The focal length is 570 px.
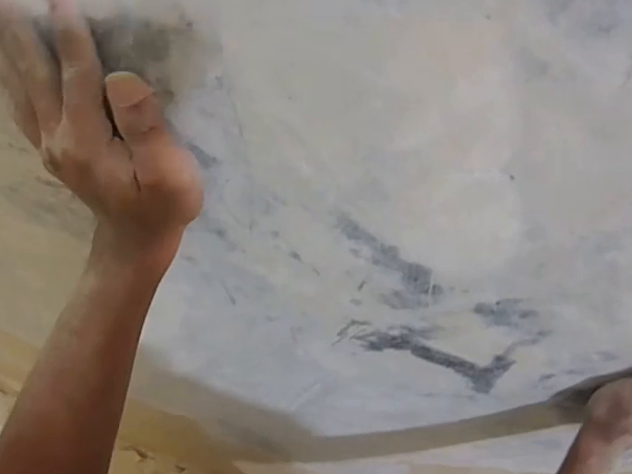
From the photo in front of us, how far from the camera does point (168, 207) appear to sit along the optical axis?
0.903 feet

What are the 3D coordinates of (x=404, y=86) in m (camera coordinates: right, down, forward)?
(0.036, -0.061, 0.223)

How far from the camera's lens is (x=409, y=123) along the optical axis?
0.24 meters

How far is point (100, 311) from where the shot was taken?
29.3cm

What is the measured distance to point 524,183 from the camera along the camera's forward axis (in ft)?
0.81

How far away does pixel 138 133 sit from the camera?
237mm

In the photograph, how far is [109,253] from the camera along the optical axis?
11.46 inches

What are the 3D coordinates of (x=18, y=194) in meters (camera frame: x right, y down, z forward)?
(-0.219, -0.034, 0.379)

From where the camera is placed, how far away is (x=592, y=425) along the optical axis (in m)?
0.38

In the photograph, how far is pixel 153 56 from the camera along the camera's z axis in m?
0.24

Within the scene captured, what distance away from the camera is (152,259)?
297 mm
